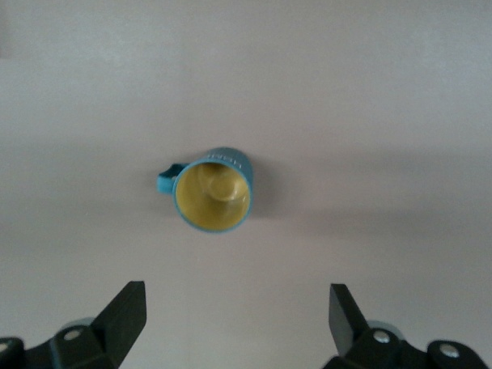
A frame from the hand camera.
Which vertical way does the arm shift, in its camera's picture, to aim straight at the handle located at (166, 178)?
up
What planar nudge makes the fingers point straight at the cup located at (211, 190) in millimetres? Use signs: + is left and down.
55, -9
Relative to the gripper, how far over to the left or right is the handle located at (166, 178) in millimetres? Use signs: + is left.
93
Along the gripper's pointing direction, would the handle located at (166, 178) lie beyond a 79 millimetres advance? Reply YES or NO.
YES
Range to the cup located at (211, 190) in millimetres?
431
